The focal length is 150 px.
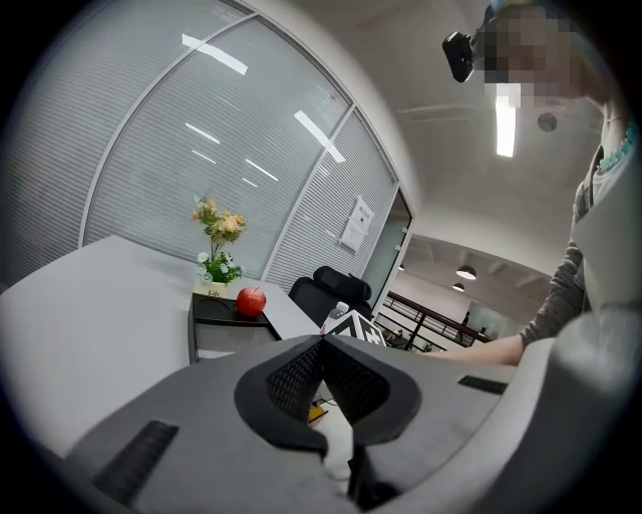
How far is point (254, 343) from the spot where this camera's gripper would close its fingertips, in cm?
28.9

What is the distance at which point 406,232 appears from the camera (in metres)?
2.39

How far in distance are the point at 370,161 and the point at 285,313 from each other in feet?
5.12

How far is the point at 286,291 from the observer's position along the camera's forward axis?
1.15 metres

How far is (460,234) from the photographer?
1.91 meters

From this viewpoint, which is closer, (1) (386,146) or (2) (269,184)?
(2) (269,184)

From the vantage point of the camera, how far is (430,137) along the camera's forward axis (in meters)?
1.74

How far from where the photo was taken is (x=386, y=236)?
256.5cm

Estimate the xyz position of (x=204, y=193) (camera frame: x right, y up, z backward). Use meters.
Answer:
(-0.620, 0.340, -0.633)

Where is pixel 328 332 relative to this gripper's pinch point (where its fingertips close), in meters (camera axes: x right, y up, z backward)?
(0.000, -0.056, -0.100)

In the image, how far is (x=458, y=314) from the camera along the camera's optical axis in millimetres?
3447

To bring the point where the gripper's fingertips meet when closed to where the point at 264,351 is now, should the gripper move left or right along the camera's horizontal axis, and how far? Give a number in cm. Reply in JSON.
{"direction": "left", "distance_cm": 4.3}

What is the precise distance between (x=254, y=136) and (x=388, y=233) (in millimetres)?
2454

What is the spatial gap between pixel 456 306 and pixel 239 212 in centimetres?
553.9

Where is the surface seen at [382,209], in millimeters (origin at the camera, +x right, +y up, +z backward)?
(707, 587, -1692)

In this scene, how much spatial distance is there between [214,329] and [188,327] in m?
0.09

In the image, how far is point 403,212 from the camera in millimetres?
2339

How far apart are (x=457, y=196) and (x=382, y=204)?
6.029ft

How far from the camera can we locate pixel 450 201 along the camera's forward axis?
7.066ft

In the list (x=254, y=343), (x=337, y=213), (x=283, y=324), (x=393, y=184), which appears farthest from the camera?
(x=393, y=184)

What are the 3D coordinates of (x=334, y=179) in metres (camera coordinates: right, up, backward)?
(0.090, 0.638, -1.134)

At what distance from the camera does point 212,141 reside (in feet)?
1.85

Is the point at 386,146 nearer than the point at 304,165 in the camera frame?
No

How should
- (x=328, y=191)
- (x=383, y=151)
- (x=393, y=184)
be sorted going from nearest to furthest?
(x=328, y=191)
(x=383, y=151)
(x=393, y=184)

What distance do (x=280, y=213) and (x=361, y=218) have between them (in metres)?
0.85

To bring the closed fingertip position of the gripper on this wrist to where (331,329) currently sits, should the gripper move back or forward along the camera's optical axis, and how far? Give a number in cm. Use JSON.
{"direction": "forward", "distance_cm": 9.9}

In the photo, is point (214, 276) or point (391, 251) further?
point (391, 251)
